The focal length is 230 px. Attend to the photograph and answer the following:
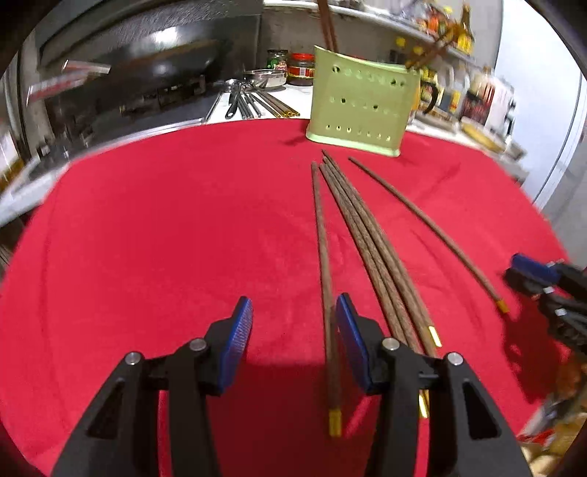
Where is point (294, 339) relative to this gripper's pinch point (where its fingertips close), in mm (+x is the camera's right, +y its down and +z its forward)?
(1, 19, -4)

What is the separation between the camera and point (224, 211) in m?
0.189

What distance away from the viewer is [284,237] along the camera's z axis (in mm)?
175

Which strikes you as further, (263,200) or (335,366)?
(263,200)

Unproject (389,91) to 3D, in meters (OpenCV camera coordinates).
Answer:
(0.119, -0.193, 0.212)

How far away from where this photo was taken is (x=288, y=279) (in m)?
0.152

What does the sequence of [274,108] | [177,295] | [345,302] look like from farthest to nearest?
[274,108] > [177,295] > [345,302]

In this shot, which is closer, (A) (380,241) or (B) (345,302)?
(B) (345,302)

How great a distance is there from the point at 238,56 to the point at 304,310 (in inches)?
30.34

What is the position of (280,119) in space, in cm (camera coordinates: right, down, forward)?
(-2.1, -21.4, 33.4)

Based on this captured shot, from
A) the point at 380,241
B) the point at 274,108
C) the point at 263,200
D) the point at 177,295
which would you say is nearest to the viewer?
the point at 177,295

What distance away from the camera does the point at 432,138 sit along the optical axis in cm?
37.3

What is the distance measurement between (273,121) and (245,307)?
320 millimetres

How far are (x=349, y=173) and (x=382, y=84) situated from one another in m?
0.128

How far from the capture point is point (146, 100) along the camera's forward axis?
375 millimetres

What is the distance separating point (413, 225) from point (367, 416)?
0.553 feet

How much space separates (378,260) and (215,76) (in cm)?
76.1

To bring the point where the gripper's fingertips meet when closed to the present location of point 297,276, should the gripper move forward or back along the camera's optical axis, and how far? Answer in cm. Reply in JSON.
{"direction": "forward", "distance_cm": 2.3}

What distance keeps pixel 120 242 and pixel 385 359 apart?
21.3 cm

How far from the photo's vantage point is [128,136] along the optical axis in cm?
30.1

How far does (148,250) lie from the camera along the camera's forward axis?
0.157 meters

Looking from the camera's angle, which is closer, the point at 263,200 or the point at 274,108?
the point at 263,200

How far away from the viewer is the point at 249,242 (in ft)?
0.556

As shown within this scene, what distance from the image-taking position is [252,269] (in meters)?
0.155

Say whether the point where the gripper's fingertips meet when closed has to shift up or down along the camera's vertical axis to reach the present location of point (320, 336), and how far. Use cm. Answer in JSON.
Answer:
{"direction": "down", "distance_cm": 1.9}

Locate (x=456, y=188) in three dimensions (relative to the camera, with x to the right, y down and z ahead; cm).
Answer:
(23.3, -8.4, 25.4)

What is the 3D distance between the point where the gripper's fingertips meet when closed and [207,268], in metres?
0.068
